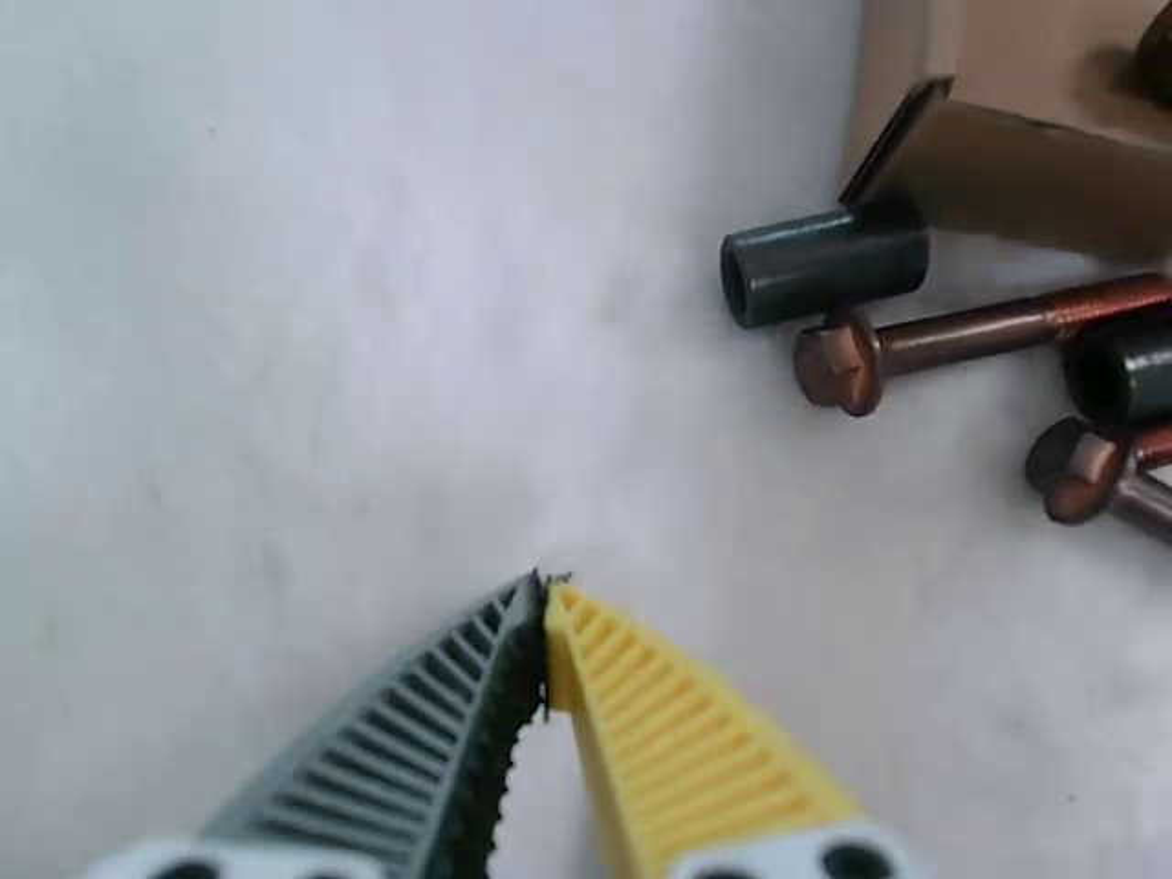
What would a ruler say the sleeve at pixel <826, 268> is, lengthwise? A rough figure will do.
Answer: About 0.04 m, I think.
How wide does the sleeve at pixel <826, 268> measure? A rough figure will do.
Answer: I'd put it at 0.02 m.
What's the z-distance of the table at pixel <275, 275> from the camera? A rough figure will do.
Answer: It's roughly 0.16 m from the lens.
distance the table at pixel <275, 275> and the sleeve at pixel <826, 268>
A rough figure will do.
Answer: About 0.11 m, straight-line.
